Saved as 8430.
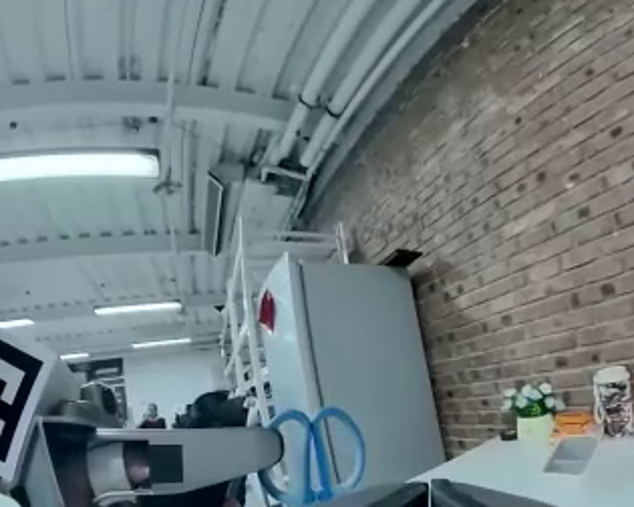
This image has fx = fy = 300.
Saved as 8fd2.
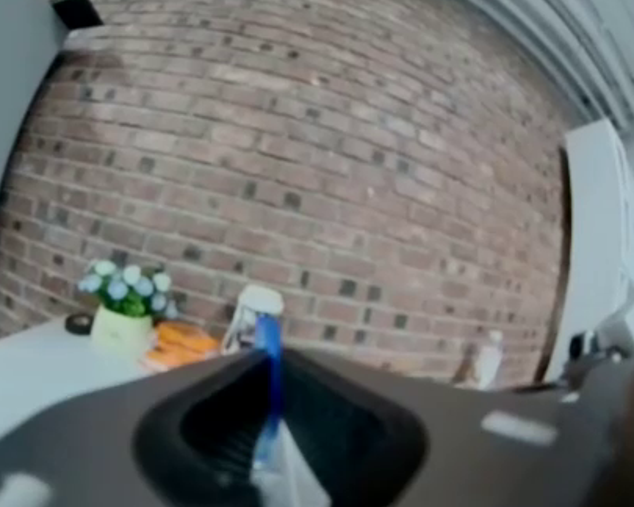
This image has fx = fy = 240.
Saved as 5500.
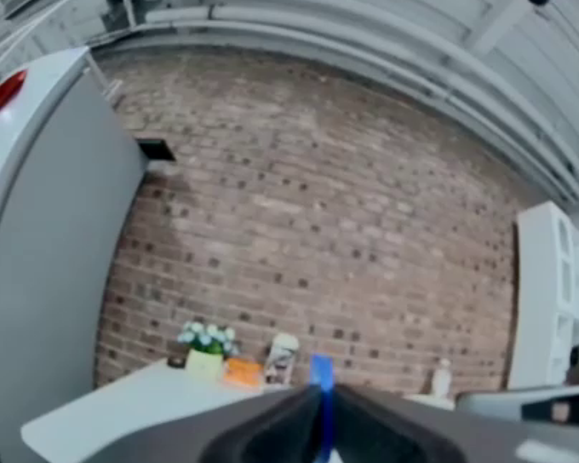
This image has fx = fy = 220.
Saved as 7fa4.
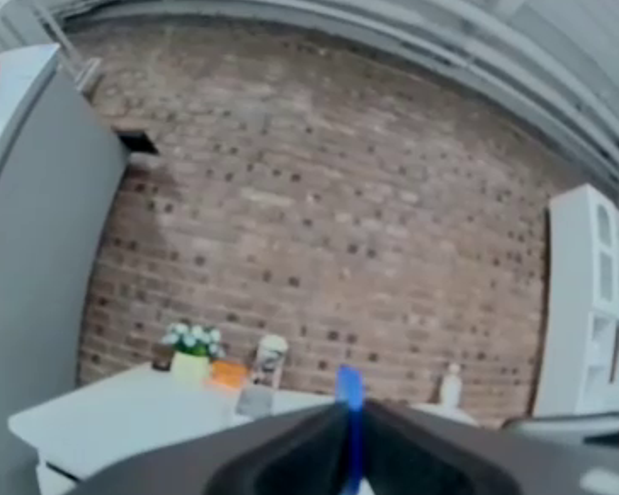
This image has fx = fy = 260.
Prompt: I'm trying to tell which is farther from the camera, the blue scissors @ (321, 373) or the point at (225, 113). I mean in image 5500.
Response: point at (225, 113)

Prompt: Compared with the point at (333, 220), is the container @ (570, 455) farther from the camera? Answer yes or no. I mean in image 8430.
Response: no

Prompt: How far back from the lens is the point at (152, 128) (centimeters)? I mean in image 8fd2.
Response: 43

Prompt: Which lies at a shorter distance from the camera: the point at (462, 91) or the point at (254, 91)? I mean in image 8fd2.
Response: point at (254, 91)

